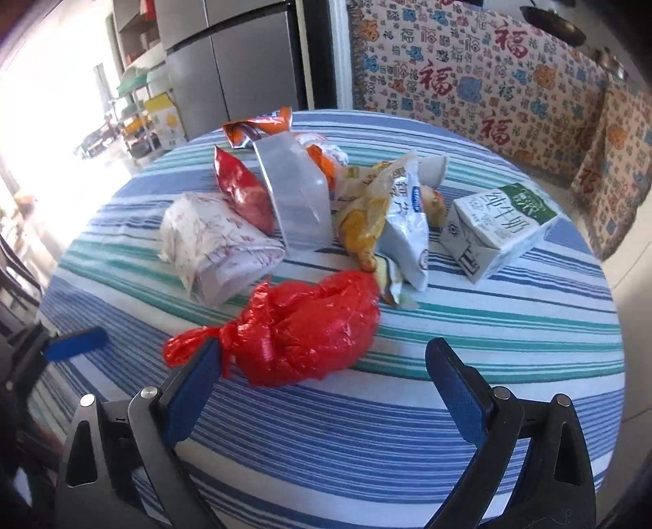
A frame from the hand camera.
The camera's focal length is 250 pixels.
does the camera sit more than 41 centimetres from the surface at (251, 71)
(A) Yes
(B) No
(A) Yes
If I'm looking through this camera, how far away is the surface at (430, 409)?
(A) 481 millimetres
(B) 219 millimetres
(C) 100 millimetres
(C) 100 millimetres
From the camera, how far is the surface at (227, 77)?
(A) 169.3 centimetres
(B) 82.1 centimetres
(B) 82.1 centimetres
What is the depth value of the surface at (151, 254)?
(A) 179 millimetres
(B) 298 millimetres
(A) 179 millimetres
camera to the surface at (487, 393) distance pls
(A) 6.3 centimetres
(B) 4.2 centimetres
(A) 6.3 centimetres
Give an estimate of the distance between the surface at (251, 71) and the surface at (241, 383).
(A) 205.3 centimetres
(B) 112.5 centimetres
(B) 112.5 centimetres
